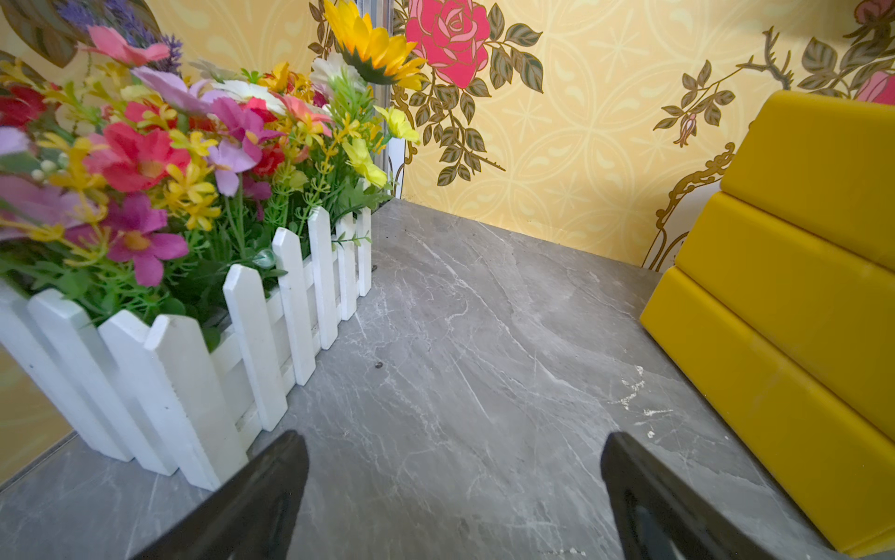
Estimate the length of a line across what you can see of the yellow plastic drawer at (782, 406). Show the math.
True size ≈ 7.0 cm
Edge pixels: (743, 440), (814, 379)
Apparent size = √((814 − 743)² + (440 − 379)²) = 94 px
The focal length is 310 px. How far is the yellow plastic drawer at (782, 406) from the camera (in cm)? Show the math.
Depth = focal length × true size / apparent size = 310 × 7.0 / 94 = 23.1 cm
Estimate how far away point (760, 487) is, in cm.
22.8
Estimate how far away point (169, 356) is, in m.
0.124
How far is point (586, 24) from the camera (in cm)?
39.4
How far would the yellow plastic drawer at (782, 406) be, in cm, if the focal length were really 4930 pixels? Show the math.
Depth = focal length × true size / apparent size = 4930 × 7.0 / 94 = 367.1 cm
